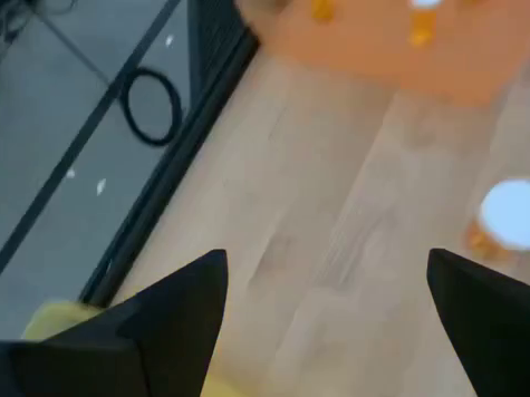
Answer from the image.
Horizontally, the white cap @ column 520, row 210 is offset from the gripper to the right.
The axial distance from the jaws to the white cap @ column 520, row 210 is 11.2 centimeters.
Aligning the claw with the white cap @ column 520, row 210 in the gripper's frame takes 12.8 centimeters right and 2.4 centimeters down.
